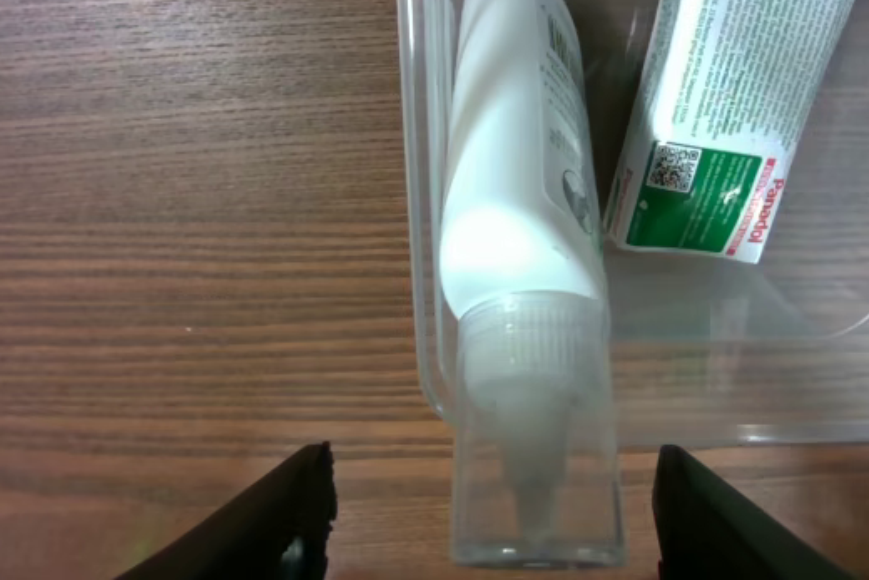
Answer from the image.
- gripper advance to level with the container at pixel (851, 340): 13 cm
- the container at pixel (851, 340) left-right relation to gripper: Right
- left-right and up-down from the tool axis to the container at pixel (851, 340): 15 cm to the right, 5 cm down
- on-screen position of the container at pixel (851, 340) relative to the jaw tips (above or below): Above
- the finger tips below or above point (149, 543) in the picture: Above
